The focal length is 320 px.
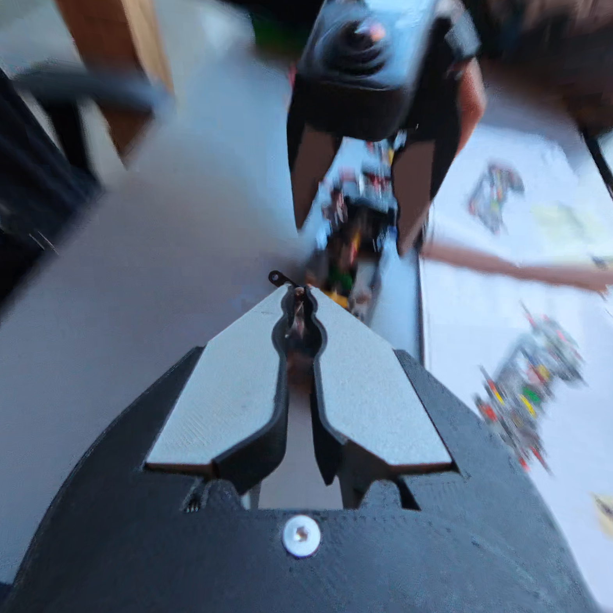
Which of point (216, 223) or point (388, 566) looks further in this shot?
point (216, 223)

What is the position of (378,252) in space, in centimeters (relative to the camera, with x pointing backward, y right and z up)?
(-31.7, 7.1, 5.3)

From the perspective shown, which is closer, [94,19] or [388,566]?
[388,566]

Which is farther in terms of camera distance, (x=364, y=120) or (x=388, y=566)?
(x=364, y=120)

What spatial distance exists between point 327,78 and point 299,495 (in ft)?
0.719

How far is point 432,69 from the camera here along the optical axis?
0.175 metres

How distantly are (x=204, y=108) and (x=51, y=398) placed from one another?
0.389 m

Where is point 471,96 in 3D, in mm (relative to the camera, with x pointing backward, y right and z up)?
(-202, 101, 129)

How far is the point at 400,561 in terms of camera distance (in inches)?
1.80

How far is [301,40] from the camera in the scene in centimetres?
53.4

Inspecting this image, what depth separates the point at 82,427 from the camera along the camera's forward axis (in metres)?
0.204

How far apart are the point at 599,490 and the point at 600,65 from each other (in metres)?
0.639

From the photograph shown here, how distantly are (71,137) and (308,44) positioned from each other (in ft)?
1.917

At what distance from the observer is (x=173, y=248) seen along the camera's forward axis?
0.293 m

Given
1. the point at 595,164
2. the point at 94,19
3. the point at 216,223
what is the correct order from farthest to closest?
the point at 94,19
the point at 595,164
the point at 216,223

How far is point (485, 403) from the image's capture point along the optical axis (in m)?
0.243

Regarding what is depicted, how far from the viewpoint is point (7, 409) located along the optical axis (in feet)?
0.670

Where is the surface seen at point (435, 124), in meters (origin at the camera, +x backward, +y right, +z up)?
(-0.193, 0.076, 0.107)

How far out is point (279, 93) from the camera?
1.524ft

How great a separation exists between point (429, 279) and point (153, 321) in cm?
24.8

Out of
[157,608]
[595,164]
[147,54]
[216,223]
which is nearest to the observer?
[157,608]

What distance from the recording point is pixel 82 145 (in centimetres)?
53.2

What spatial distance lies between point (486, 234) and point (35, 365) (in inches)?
15.92
